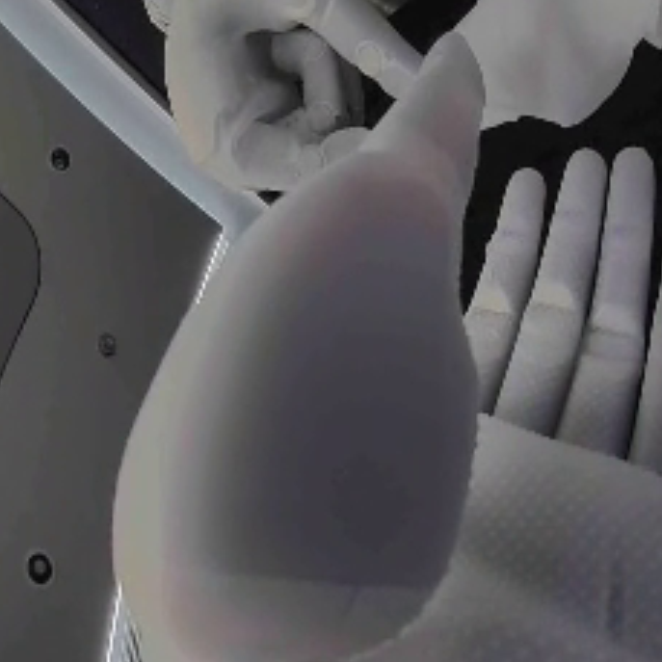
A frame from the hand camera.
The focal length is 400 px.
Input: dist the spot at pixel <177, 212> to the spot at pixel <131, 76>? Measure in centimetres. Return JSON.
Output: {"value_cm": 51}
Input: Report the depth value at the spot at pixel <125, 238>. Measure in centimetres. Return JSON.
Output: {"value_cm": 137}
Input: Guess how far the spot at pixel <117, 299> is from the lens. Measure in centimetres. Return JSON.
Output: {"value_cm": 133}
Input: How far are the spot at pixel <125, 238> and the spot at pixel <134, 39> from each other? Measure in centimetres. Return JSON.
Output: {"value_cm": 66}
